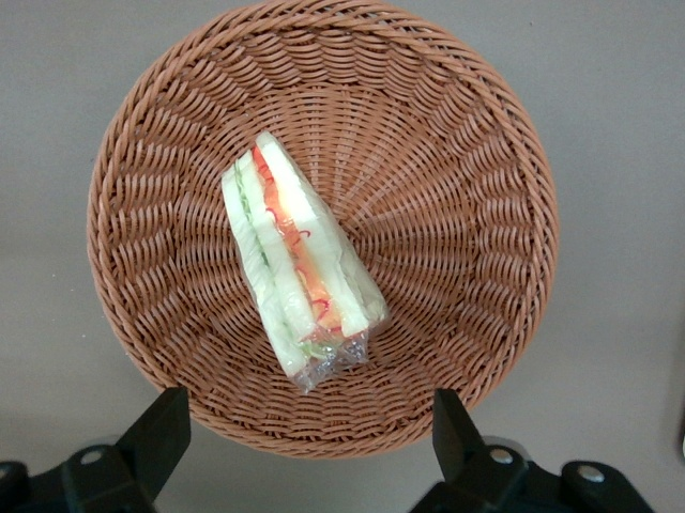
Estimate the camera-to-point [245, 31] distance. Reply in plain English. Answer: Seen from the camera, point [245, 31] lies at a depth of 22.6cm.
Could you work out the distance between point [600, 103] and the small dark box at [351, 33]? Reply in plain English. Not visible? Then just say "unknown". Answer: unknown
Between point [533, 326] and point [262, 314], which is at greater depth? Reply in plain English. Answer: Measured from the camera, the farther of point [533, 326] and point [262, 314] is point [533, 326].
